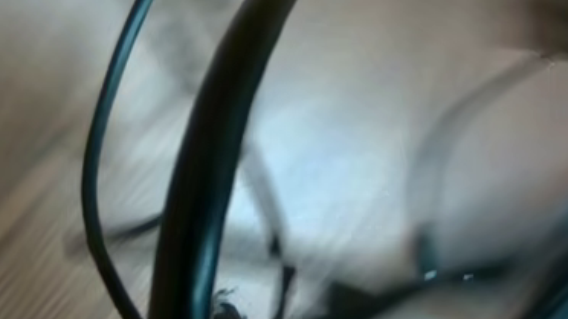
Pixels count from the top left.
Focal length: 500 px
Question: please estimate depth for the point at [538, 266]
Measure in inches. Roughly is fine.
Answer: Around 17 inches.

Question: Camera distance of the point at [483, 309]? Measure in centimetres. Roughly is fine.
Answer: Around 41 centimetres.

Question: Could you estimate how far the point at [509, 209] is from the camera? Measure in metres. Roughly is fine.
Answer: Around 0.39 metres.

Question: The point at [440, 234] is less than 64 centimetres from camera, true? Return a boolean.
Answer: True

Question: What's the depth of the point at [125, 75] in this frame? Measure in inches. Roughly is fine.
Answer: Around 9 inches.

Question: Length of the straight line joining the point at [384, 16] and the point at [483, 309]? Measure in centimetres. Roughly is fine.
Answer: Around 25 centimetres.

